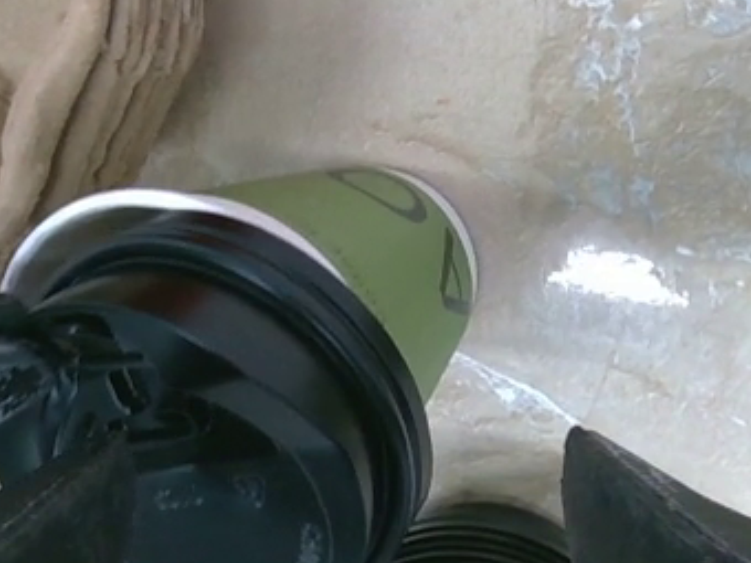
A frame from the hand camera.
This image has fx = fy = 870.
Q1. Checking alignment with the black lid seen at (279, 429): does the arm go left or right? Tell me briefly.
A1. From what I can see, left.

